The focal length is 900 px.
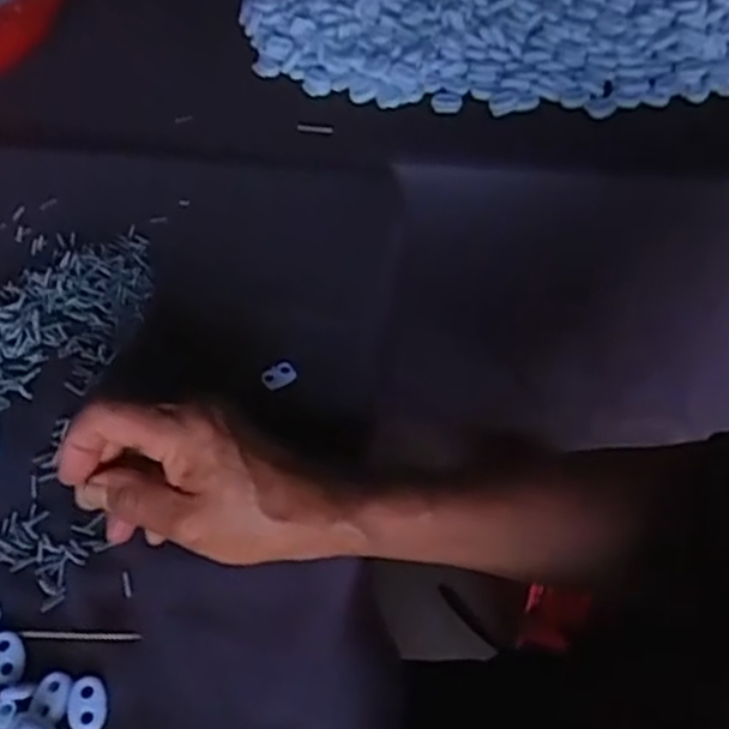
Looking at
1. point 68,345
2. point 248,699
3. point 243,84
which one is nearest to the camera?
point 248,699

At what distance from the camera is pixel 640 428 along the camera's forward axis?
2.521 feet

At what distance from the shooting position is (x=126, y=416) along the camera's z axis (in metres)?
0.374

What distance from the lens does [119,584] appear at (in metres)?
0.407

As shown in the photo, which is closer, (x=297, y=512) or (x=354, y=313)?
(x=297, y=512)

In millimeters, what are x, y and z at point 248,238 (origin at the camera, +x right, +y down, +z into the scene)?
(-87, -95, 669)

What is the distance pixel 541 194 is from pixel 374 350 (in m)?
0.193

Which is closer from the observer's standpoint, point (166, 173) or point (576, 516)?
point (576, 516)

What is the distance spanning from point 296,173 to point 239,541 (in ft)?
1.012

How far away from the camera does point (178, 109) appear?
0.639 metres

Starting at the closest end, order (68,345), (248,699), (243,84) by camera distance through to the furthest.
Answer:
(248,699)
(68,345)
(243,84)

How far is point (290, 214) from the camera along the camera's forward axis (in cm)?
64.8

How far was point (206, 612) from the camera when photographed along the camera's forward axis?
402mm

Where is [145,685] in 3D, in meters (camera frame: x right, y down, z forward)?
(-0.093, 0.136, 0.379)

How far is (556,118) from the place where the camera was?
64.9 cm

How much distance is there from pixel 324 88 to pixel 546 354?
273 mm

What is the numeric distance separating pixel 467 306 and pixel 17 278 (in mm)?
334

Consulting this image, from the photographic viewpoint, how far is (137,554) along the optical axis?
1.358 ft

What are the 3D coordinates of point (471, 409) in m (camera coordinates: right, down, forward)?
(0.093, 0.039, 0.784)

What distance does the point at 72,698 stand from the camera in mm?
369

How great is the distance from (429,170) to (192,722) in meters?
0.389

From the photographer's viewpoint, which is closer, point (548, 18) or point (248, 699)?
point (248, 699)

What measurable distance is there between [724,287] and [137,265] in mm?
414
